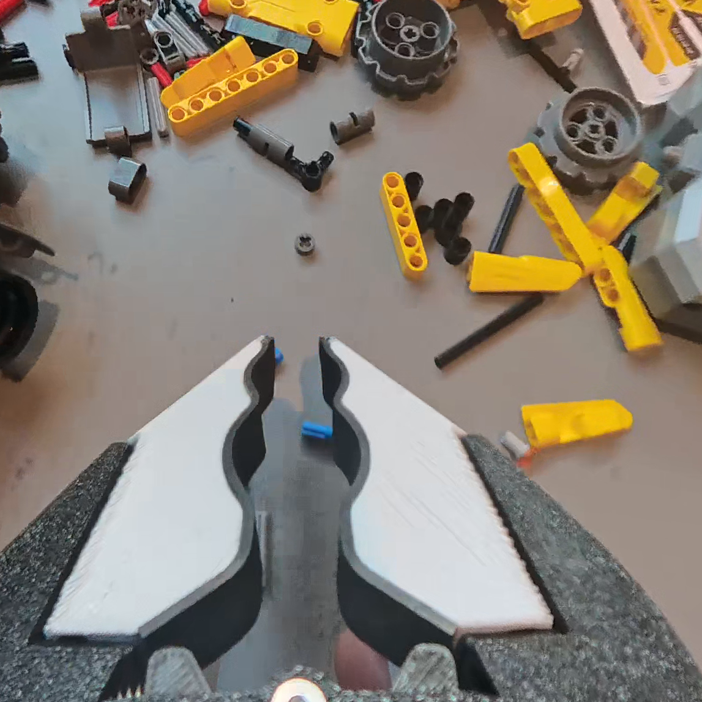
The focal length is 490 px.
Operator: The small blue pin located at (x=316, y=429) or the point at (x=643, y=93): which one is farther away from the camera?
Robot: point at (x=643, y=93)
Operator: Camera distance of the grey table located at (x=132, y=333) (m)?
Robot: 0.170
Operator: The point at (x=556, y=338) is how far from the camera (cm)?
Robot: 19.0
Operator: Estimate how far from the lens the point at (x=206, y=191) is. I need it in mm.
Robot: 189
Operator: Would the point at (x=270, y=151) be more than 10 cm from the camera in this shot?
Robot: Yep
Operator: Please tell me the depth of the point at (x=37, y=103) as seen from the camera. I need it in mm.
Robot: 189
